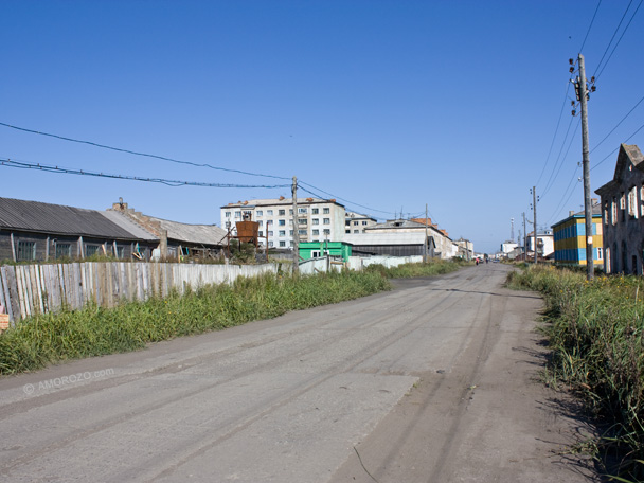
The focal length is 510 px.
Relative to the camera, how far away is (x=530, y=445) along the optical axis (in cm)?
480

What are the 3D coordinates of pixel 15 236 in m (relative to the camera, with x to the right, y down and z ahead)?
(-14.79, -0.23, 24.92)

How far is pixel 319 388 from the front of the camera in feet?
22.6

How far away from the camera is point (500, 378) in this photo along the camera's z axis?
7.49 m

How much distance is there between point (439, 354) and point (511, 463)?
4.96m

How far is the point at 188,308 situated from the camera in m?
13.3

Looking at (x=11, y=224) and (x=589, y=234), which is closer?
(x=589, y=234)

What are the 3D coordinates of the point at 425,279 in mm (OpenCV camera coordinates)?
(8518, 3108, 42178)

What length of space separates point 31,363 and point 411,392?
6.35 metres

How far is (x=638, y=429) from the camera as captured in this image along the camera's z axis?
186 inches

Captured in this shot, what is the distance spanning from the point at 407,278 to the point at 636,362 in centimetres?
3942

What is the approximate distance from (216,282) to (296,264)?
6364mm

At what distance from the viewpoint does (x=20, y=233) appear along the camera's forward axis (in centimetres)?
2529

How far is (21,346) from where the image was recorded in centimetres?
877

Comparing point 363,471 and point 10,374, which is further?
point 10,374

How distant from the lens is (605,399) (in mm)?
5726

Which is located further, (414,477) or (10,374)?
(10,374)

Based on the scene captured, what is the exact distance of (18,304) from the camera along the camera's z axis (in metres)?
10.6

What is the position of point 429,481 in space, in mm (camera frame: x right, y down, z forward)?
(849, 1895, 4036)

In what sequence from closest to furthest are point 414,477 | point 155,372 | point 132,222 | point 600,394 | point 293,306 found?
point 414,477 < point 600,394 < point 155,372 < point 293,306 < point 132,222

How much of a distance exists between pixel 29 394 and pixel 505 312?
13.5 metres

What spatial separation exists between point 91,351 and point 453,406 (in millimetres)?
6951

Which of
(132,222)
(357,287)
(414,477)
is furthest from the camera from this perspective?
(132,222)
